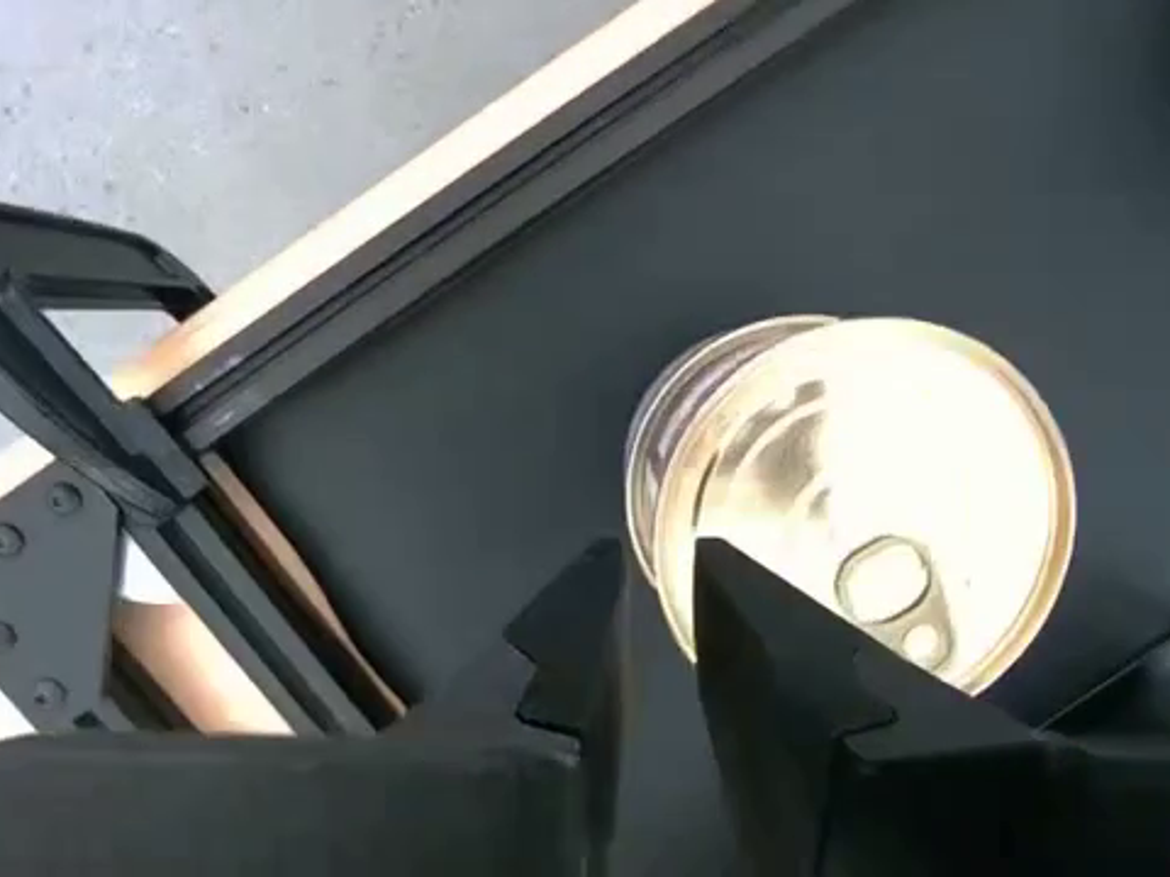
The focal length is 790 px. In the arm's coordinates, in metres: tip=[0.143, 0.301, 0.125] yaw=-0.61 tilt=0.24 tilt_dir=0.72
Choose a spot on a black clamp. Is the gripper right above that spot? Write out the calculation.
Black clamp: pixel (20, 317)
Where the gripper would land: (596, 462)
Error right in the picture ≈ -0.146 m
Error up in the picture ≈ 0.042 m
Picture right, in the arm's axes = (cos(yaw), sin(yaw)) = (cos(-0.61), sin(-0.61)) = (0.820, -0.573)
Picture up, in the arm's axes = (-sin(yaw), cos(yaw)) = (0.573, 0.820)
Move = error right · picture right + error up · picture up = -0.146 · (0.820, -0.573) + 0.042 · (0.573, 0.820) = (-0.096, 0.118) m
Target = tip + move = (0.143, 0.301) + (-0.096, 0.118) = (0.047, 0.419) m
Length of the move = √((-0.096)² + 0.118²) = 0.152 m
Lined up (within 0.02 m)? 0.152 ≥ 0.02, so no
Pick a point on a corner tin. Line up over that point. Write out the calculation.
Corner tin: pixel (873, 524)
Where the gripper would land: (596, 462)
Error right in the picture ≈ 0.049 m
Error up in the picture ≈ -0.002 m
Picture right, in the arm's axes = (cos(yaw), sin(yaw)) = (cos(-0.61), sin(-0.61)) = (0.820, -0.573)
Picture up, in the arm's axes = (-sin(yaw), cos(yaw)) = (0.573, 0.820)
Move = error right · picture right + error up · picture up = 0.049 · (0.820, -0.573) + (-0.002) · (0.573, 0.820) = (0.039, -0.030) m
Target = tip + move = (0.143, 0.301) + (0.039, -0.030) = (0.182, 0.271) m
Length of the move = √(0.039² + (-0.030)²) = 0.049 m
Lined up before the move (within 0.02 m)? 0.049 ≥ 0.02, so no
